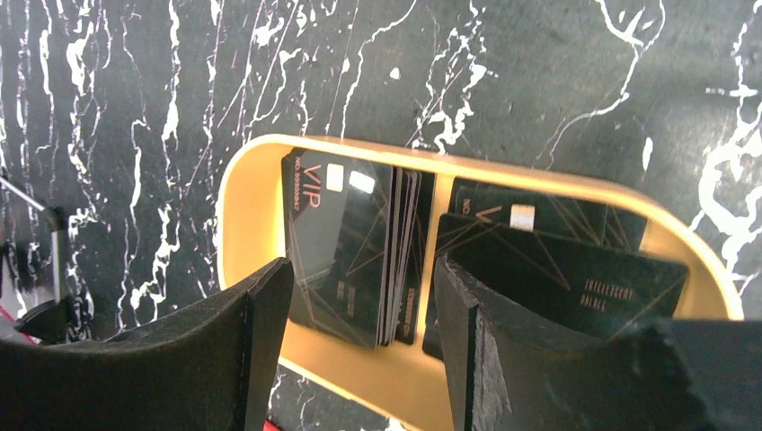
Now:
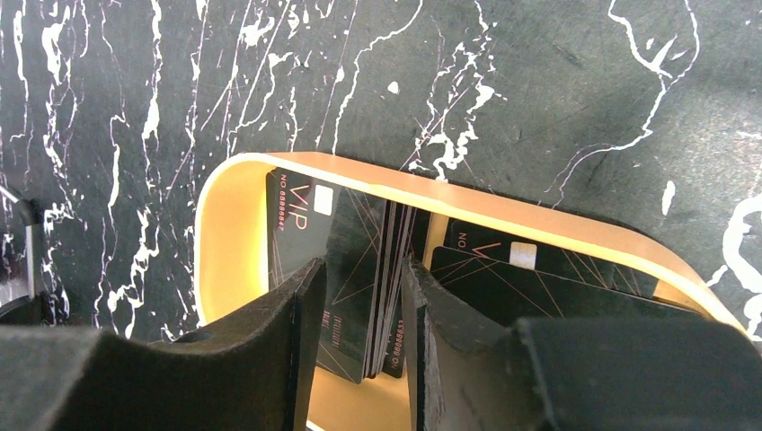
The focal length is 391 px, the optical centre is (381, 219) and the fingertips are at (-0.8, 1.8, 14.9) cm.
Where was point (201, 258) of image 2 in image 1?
[223, 243]
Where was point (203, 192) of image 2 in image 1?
[224, 179]
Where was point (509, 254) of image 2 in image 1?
[509, 217]
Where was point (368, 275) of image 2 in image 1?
[378, 245]
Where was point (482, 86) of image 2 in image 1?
[475, 66]
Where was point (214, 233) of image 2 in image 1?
[234, 219]
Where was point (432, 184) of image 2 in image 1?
[434, 156]
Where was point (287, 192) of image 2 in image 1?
[301, 173]
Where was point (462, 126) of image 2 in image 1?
[458, 103]
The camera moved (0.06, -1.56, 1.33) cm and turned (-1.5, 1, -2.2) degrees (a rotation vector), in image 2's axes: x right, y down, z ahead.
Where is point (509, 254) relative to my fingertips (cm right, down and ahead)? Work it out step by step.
Match in image 1: (509, 217)
Lens distortion: small
With the camera's turn undone = (509, 217) rotated by (1.5, -1, 2.2) degrees = (502, 212)
Shift in y = 212 - 254 = -42 px
Pixels from centre = 212 - 219 = -7 px
Depth = (focal length * move down - pixels from centre * move ahead) / shift = (391 * (-1.56) - (-7) * 1.33) / (-42) = (-609.96 - (-9.31)) / (-42) = -600.65 / (-42) = 14.3 cm
Right of the camera = (x - centre x) * depth / focal length = (509 - 381) * 14.3 / 391 = 4.7 cm
Down from the camera = (y - centre y) * depth / focal length = (254 - 219) * 14.3 / 391 = 1.3 cm
Offset = (right, down, depth) - fingertips = (4.7, 1.3, 14.3) - (-0.8, 1.8, 14.9) = (5.5, -0.5, -0.6) cm
If I closed now, would that point be between the fingertips? no
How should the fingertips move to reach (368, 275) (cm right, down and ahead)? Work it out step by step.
Match in image 1: (378, 245)
Lens distortion: small
With the camera's turn undone = (378, 245) rotated by (1.5, -1, 2.2) degrees = (370, 234)
Shift in y = 234 - 275 = -41 px
Pixels from centre = 234 - 219 = 15 px
Depth = (focal length * move down - pixels from centre * move ahead) / shift = (391 * (-1.56) - 15 * 1.33) / (-41) = (-609.96 - 19.95) / (-41) = -629.91 / (-41) = 15.4 cm
Right of the camera = (x - centre x) * depth / focal length = (368 - 381) * 15.4 / 391 = -0.5 cm
Down from the camera = (y - centre y) * depth / focal length = (275 - 219) * 15.4 / 391 = 2.2 cm
Offset = (right, down, depth) - fingertips = (-0.5, 2.2, 15.4) - (-0.8, 1.8, 14.9) = (0.3, 0.4, 0.5) cm
If I closed now, would that point be between the fingertips? yes
